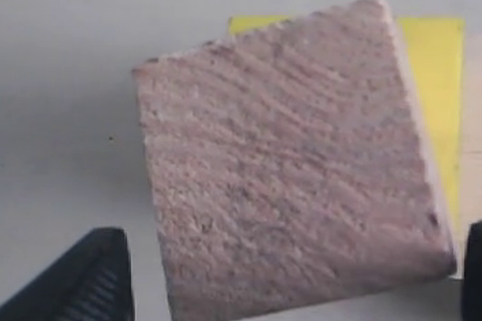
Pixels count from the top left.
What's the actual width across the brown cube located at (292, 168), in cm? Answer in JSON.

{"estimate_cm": 5.0}

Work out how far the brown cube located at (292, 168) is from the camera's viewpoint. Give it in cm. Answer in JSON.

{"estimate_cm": 11.8}

